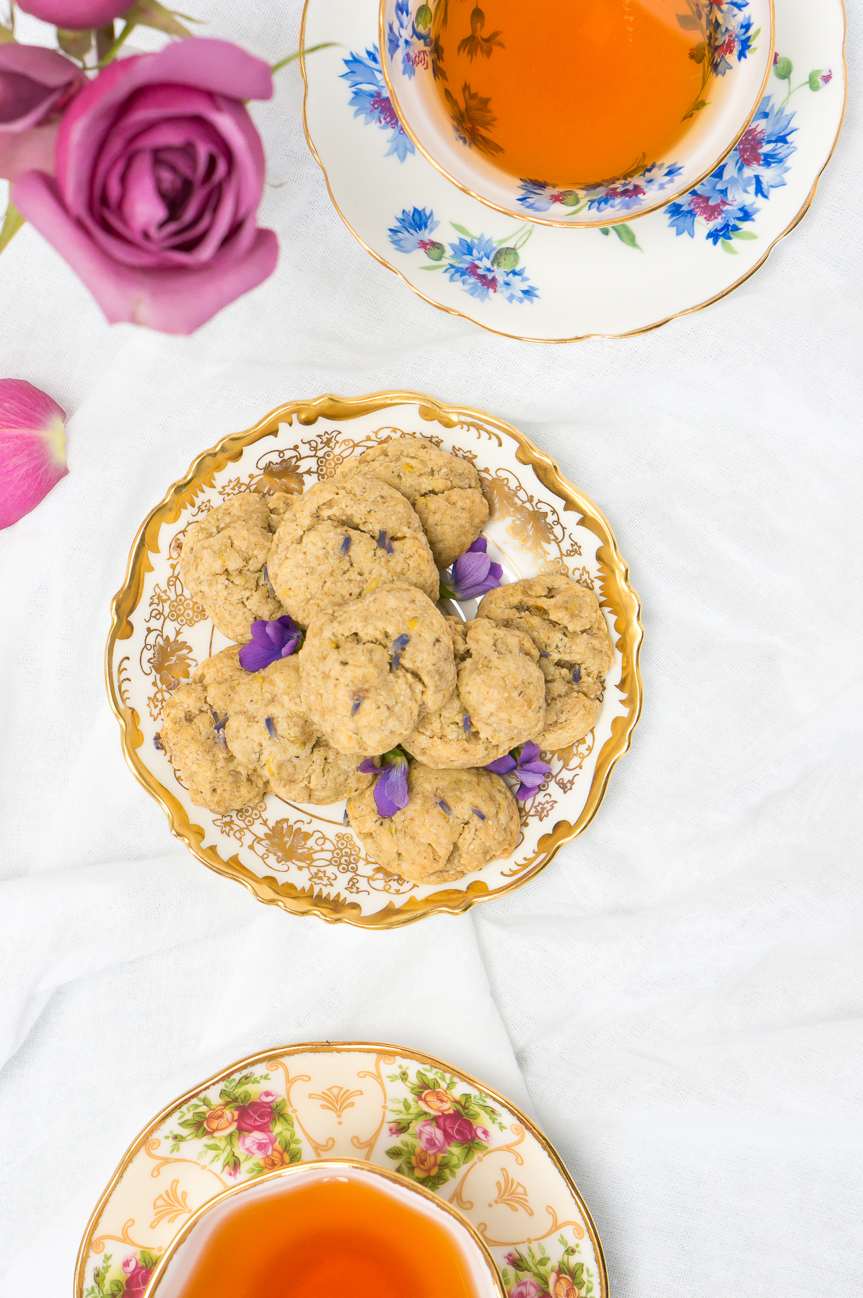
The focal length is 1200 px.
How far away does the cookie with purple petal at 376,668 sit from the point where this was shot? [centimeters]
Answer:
33.8 cm, roughly.
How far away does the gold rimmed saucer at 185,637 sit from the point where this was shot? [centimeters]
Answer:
40.0 cm, roughly.
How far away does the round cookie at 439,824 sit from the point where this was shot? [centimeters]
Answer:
36.6 cm, roughly.
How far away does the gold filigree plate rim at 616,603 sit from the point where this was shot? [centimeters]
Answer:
39.4 cm, roughly.
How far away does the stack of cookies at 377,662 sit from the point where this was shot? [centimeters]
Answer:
33.9 cm, roughly.
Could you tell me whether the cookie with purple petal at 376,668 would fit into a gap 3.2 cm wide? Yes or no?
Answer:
No.
